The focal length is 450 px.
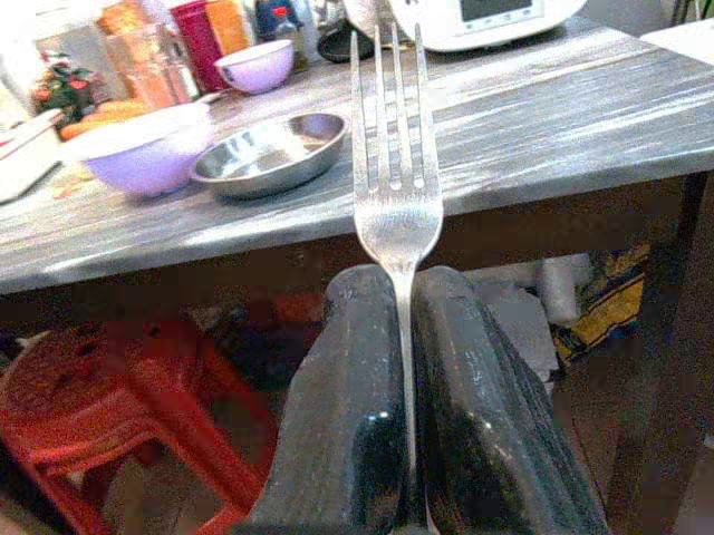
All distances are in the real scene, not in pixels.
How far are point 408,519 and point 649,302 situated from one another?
45.9 cm

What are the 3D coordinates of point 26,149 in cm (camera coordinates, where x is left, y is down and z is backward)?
(46.5, -15.6, -63.5)

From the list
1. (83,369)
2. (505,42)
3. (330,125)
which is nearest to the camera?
(330,125)

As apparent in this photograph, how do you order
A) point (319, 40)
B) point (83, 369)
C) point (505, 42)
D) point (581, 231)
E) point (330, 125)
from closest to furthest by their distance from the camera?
point (581, 231), point (330, 125), point (505, 42), point (83, 369), point (319, 40)

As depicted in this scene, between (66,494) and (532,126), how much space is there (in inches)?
32.76

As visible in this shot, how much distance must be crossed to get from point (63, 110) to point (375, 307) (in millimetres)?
955

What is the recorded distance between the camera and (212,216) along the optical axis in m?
0.392

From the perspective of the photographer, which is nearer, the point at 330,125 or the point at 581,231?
the point at 581,231

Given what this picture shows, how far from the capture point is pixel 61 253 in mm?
412

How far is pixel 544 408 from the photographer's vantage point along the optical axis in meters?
0.064

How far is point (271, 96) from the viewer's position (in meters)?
0.736

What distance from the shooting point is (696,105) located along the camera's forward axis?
1.104ft

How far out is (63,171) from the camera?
2.202 ft

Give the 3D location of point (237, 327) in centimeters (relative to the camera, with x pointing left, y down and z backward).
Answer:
(28.6, 15.6, -107.8)

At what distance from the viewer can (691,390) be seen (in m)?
0.455

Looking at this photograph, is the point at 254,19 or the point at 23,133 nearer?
the point at 23,133

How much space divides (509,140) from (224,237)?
24.0 cm

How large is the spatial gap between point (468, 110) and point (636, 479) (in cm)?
49.9

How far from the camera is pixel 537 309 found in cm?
84.1

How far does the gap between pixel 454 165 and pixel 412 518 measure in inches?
12.36

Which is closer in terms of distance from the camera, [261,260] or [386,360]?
[386,360]

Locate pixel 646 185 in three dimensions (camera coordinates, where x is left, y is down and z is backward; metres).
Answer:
(-0.194, -0.051, -0.304)

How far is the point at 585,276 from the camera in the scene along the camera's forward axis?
0.875 m
